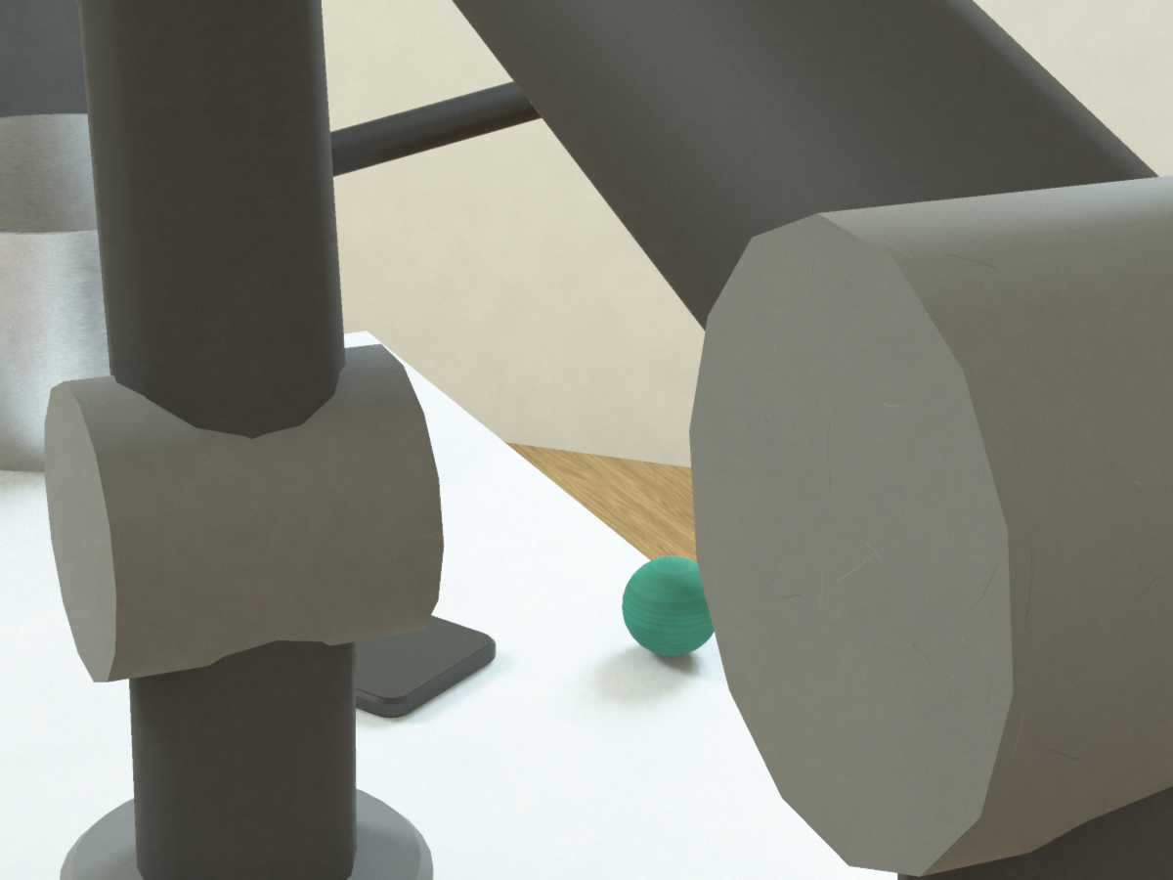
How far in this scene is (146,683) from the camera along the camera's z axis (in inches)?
30.44

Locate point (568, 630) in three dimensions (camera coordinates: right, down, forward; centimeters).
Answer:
(-0.7, 7.7, 105.5)

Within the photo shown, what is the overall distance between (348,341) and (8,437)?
0.230m

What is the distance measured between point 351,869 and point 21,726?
208mm

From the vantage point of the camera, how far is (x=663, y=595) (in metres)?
1.014

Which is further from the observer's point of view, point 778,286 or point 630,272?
point 630,272

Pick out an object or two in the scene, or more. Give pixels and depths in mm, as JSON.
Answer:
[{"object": "ball", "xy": [668, 606], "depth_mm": 1013}]

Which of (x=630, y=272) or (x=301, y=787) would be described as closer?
(x=301, y=787)

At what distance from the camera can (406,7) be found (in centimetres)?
338.7

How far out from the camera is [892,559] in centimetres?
33.4

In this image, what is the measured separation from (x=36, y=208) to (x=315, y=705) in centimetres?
62.9

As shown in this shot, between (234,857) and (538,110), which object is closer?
(538,110)

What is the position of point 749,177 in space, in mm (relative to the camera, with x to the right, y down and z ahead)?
(25, -40, 393)

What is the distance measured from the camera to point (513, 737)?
97.1 centimetres

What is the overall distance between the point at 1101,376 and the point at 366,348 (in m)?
0.482

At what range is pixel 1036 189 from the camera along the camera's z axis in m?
0.365

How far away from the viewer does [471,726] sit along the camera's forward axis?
978mm

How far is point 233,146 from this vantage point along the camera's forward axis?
720 mm
